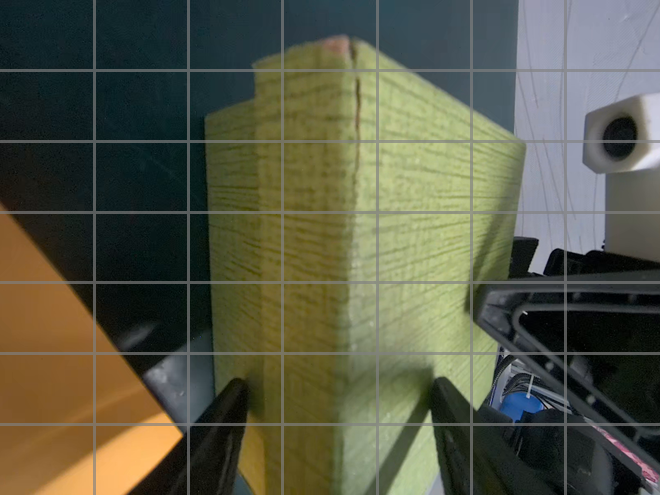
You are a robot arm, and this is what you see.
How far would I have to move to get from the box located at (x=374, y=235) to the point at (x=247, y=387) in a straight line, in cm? 6.7 cm.
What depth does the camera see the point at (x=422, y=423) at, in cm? 9.7 cm.
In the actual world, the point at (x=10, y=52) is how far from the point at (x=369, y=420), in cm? 12.4 cm.
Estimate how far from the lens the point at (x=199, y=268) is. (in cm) 11.1 cm.
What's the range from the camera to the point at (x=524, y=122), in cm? 38.7 cm.
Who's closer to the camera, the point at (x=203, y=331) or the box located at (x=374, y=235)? The box located at (x=374, y=235).
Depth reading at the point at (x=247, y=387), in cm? 9.2 cm.
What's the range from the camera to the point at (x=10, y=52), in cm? 7.0 cm.
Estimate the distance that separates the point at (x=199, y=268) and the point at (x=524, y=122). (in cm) 46.7 cm.
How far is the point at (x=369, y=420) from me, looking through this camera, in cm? 6.9 cm.
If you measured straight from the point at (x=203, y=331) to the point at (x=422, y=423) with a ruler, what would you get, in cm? 9.0 cm.
